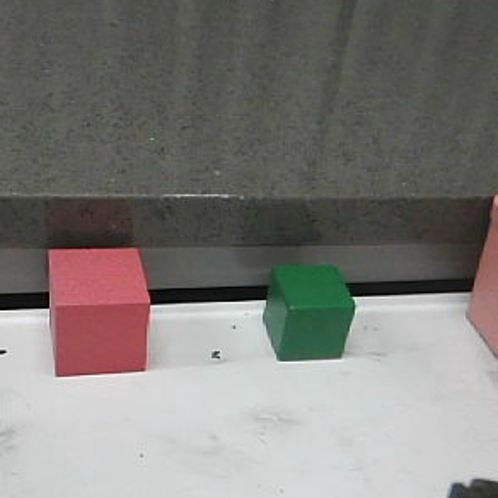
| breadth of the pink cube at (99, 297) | 2.4 in |
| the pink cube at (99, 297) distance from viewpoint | 20.6 in |
